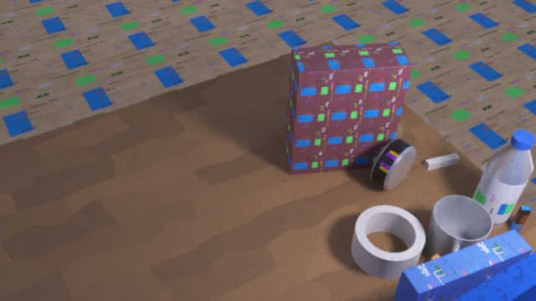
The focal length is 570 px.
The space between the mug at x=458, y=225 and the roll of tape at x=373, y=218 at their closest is 1 cm.
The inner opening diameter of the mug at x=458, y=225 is 8 cm.
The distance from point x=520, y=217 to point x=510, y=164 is 11 cm.
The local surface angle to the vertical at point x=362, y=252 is 1 deg.
